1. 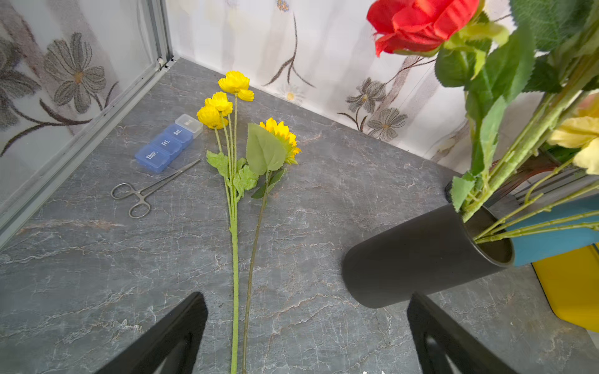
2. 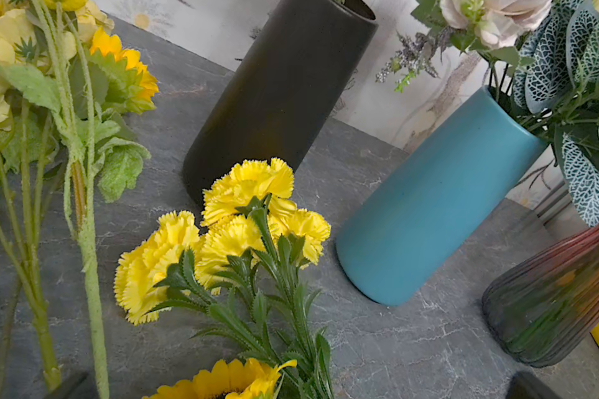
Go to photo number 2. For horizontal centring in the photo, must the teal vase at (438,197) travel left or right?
left

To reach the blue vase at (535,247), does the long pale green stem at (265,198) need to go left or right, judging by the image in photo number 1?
right

